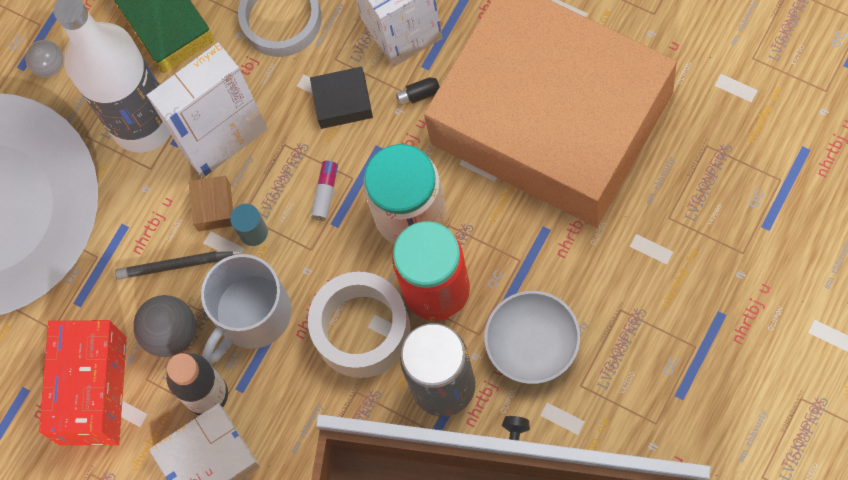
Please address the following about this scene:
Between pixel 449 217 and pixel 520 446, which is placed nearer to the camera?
pixel 520 446

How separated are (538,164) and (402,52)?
232 mm

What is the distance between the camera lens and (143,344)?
6.143 feet

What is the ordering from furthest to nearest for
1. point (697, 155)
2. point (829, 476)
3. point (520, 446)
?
point (697, 155) → point (829, 476) → point (520, 446)

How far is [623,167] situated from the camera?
1.881m

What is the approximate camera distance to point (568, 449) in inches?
65.33

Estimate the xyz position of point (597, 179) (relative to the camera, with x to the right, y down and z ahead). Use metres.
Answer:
(0.181, -0.063, 1.836)

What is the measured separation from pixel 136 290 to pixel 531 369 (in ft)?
1.458

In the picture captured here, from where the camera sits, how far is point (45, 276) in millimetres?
1939

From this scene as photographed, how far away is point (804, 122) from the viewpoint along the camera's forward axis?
1.933 meters

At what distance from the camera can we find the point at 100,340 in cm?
185.0

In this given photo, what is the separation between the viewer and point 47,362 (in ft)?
6.064

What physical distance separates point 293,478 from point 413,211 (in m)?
0.312

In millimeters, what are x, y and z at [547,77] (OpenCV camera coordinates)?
(131, -173, 1876)

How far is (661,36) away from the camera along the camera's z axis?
6.491 feet

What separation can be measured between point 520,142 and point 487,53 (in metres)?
0.108

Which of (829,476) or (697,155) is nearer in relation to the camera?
(829,476)
